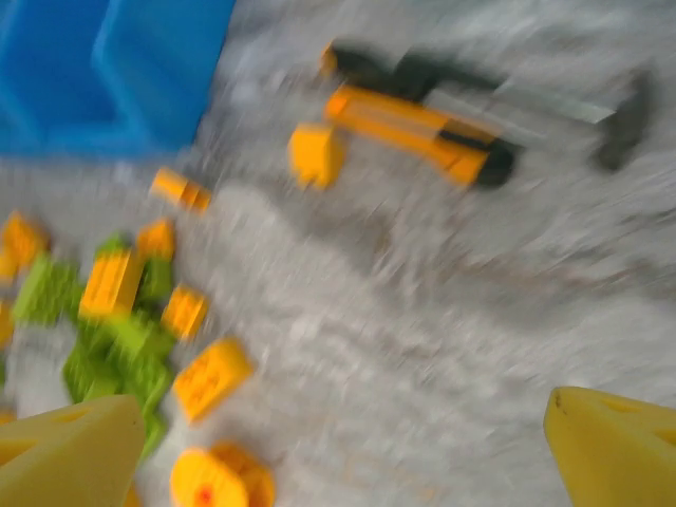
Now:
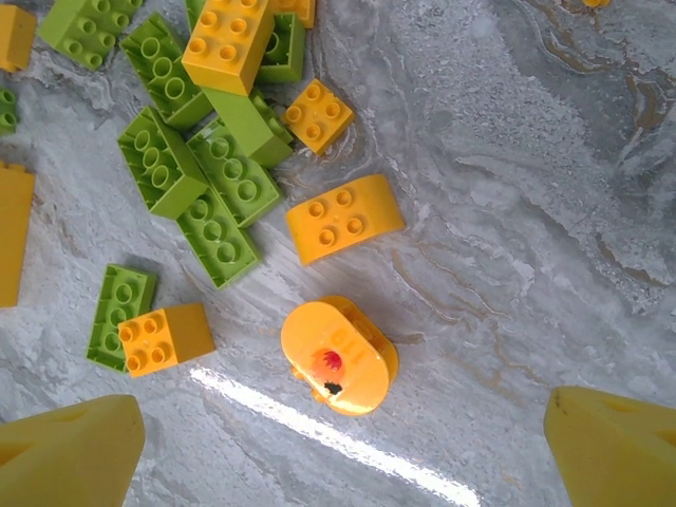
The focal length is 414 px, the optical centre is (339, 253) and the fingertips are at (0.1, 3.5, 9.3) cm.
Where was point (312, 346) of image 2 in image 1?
[191, 488]
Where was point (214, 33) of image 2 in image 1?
[99, 282]
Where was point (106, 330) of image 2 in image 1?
out of view
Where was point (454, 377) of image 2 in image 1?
[317, 480]
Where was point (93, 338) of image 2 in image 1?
out of view
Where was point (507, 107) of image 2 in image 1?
[298, 264]
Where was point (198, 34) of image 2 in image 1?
[89, 286]
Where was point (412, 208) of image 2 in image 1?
[257, 355]
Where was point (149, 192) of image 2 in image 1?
[78, 398]
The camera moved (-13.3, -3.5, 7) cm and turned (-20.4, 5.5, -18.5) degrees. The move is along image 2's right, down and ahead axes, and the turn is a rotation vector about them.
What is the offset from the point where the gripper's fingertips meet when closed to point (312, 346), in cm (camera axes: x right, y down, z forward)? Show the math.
In image 1: (191, 488)
Lens distortion: small
Corrected for the turn = (191, 488) rotated by (20.4, -5.5, 18.5) degrees = (122, 269)
Parallax in x = 122 − 312 = -190 px
Pixels from centre = 122 − 339 = -217 px
Depth = (focal length × move right − pixels from centre × move ahead) ÷ parallax = (414 × (-13.3) − (-217) × 7) ÷ (-190) = (-5506.2 − (-1519)) ÷ (-190) = -3987.2 ÷ (-190) = 21.0 cm
Right of the camera = (x − centre x) × depth ÷ focal length = (312 − 339) × 21.0 ÷ 414 = -1.4 cm
Down from the camera = (y − centre y) × depth ÷ focal length = (346 − 253) × 21.0 ÷ 414 = 4.7 cm
Offset = (right, down, depth) − fingertips = (-1.4, 4.7, 21.0) − (0.1, 3.5, 9.3) = (-1.5, 1.2, 11.7) cm
Between the fingers? no
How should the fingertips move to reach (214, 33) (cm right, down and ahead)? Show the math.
In image 1: (99, 282)
Lens distortion: small
Corrected for the turn = (99, 282) rotated by (20.4, -5.5, 18.5) degrees = (51, 32)
Parallax in x = 51 − 214 = -163 px
Pixels from centre = 51 − 339 = -288 px
Depth = (focal length × move right − pixels from centre × move ahead) ÷ parallax = (414 × (-13.3) − (-288) × 7) ÷ (-163) = (-5506.2 − (-2016)) ÷ (-163) = -3490.2 ÷ (-163) = 21.4 cm
Right of the camera = (x − centre x) × depth ÷ focal length = (214 − 339) × 21.4 ÷ 414 = -6.5 cm
Down from the camera = (y − centre y) × depth ÷ focal length = (33 − 253) × 21.4 ÷ 414 = -11.4 cm
Offset = (right, down, depth) − fingertips = (-6.5, -11.4, 21.4) − (0.1, 3.5, 9.3) = (-6.6, -14.9, 12.1) cm
Between the fingers? no
